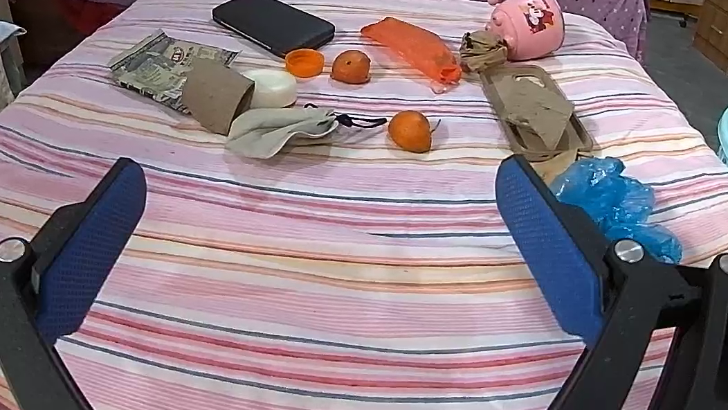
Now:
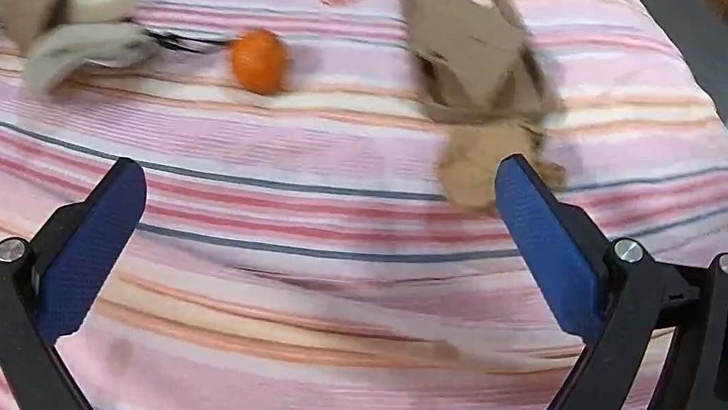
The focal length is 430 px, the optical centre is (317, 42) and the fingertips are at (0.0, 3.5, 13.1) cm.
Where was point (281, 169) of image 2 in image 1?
[443, 193]
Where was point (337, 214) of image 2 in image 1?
[481, 213]
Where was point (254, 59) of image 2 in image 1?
[410, 130]
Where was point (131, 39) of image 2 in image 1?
[321, 119]
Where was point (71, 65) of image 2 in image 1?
[287, 136]
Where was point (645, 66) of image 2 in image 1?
[649, 116]
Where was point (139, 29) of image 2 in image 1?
[323, 111]
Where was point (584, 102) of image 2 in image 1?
[612, 144]
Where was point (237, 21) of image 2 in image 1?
[376, 107]
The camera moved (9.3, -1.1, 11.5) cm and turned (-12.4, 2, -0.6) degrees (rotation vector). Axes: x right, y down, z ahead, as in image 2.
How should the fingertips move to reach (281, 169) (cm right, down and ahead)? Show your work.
Same point in image 1: (443, 193)
Lens distortion: too large to triangulate
Depth ≈ 18.2 cm
Right of the camera ≈ -1.6 cm
Down from the camera ≈ 5.6 cm
From the fingertips = (right, down, depth) - fingertips = (-1.6, 5.6, 18.2) - (0.0, 3.5, 13.1) = (-1.6, 2.1, 5.1) cm
Would the fingertips close on that exact spot? no
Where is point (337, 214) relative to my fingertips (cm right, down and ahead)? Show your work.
Same point in image 1: (481, 213)
Lens distortion: too large to triangulate
Depth ≈ 16.4 cm
Right of the camera ≈ 0.8 cm
Down from the camera ≈ 7.0 cm
From the fingertips = (right, down, depth) - fingertips = (0.8, 7.0, 16.4) - (0.0, 3.5, 13.1) = (0.8, 3.5, 3.3) cm
Would the fingertips close on that exact spot? no
